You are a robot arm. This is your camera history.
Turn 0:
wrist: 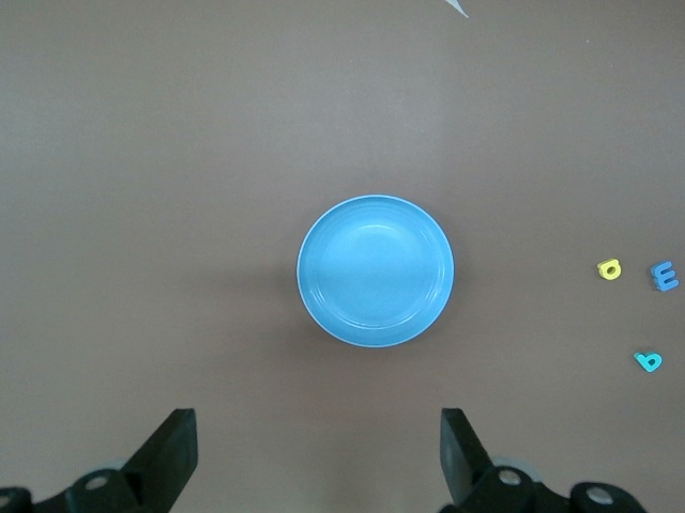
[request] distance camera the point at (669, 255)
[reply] It's 21.1 in away.
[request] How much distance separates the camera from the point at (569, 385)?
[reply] Looks like 22.5 in.
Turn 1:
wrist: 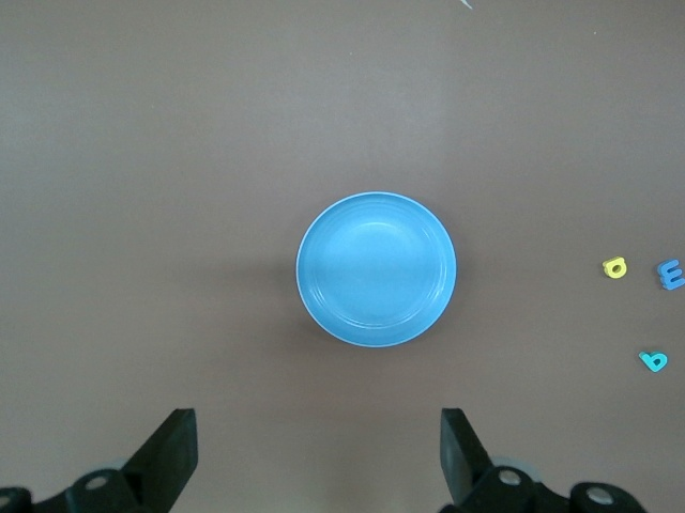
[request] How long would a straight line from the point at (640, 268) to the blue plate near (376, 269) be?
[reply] My estimate is 13.4 in.
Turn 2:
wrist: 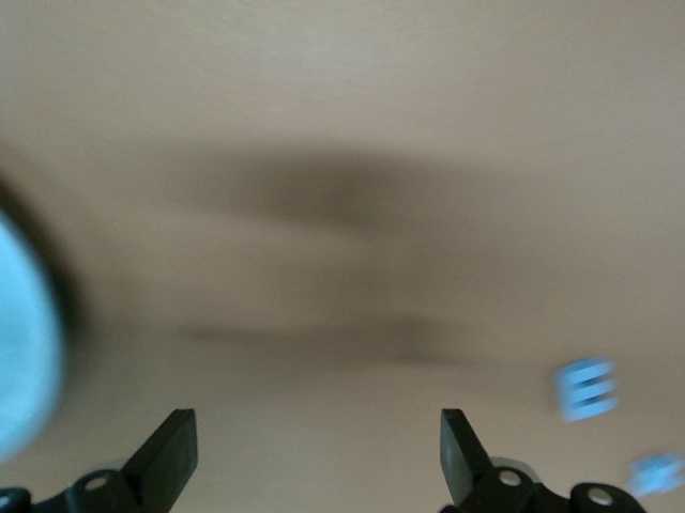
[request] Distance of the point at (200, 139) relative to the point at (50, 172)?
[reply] It comes to 2.9 in.
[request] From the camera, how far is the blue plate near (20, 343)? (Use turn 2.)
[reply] The camera is 8.3 in from the blue plate near (20, 343).
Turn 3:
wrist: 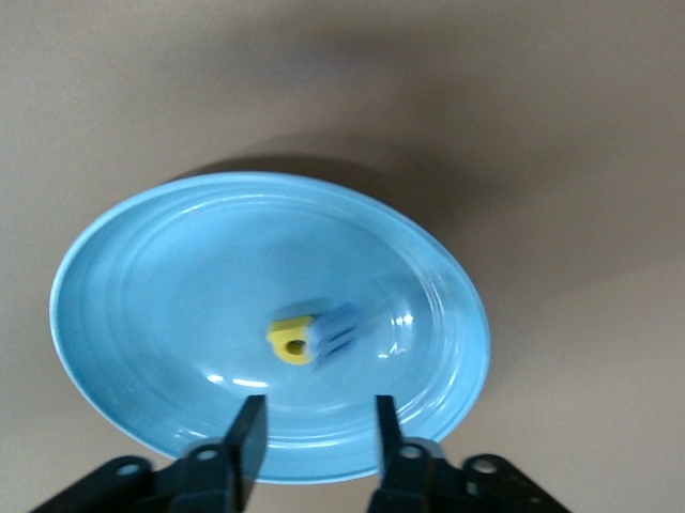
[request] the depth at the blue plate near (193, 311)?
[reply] About 7.8 in from the camera.
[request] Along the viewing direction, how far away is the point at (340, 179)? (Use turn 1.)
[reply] Its depth is about 20.2 in.
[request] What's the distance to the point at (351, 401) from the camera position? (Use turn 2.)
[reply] 9.7 in or so.
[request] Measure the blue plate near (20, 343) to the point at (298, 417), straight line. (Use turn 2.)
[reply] Best guess: 6.0 in.
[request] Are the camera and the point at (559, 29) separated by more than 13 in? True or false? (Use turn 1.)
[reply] true
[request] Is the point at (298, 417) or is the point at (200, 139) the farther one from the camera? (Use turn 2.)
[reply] The point at (298, 417) is more distant.
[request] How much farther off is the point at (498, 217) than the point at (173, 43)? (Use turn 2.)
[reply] Something like 1.2 in.
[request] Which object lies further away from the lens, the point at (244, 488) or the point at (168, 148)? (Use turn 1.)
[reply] That would be the point at (244, 488).
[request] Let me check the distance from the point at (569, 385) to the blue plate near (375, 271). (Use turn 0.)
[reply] About 12.5 in apart.
